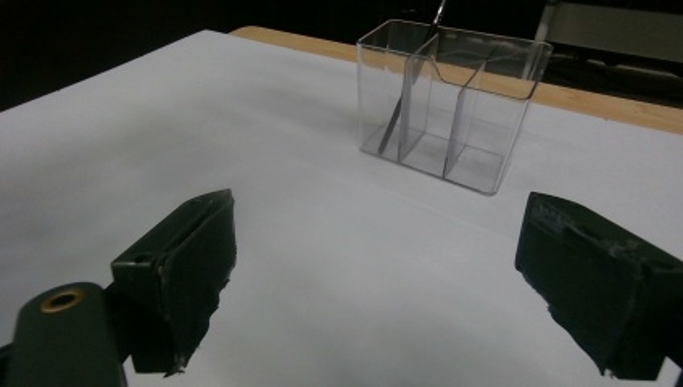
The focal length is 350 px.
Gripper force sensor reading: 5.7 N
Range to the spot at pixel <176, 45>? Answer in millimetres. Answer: approximately 551mm
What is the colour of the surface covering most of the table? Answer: The surface covering most of the table is white.
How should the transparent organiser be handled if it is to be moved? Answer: It should be gripped gently and kept upright so that it does not crack or spill what it holds.
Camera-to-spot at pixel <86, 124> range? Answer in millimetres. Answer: approximately 388mm
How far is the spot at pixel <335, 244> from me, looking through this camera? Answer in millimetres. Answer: approximately 252mm
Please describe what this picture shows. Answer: The picture shows the two jaws of a gripper facing a clear, divided container with a thin, dark, stick-like object in it, on a white-covered table with a wooden edge.
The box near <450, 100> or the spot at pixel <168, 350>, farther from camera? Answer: the box near <450, 100>
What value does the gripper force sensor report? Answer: 5.7 N
